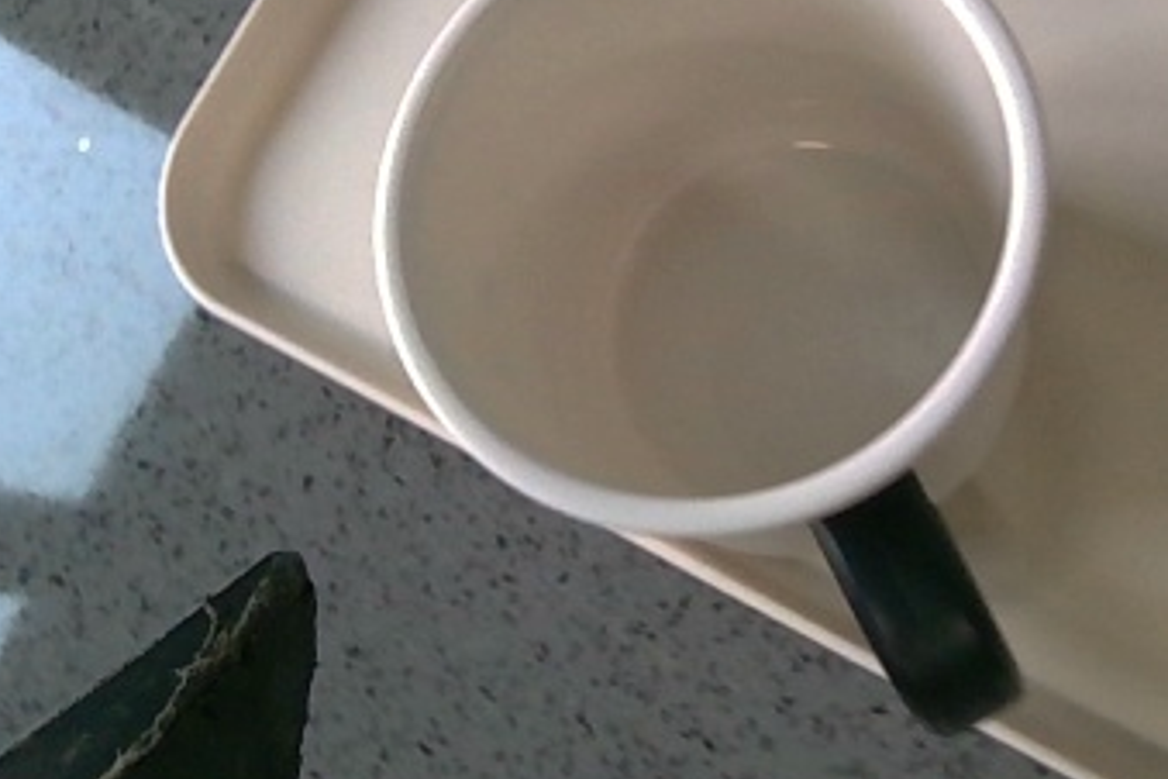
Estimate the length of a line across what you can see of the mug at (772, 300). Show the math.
Real size ≈ 8.9 cm
Endpoints: (381, 277), (1021, 315)
Apparent size = √((1021 − 381)² + (315 − 277)²) = 641 px
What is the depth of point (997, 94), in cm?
18.3
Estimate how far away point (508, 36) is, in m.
0.205
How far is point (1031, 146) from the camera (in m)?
0.179
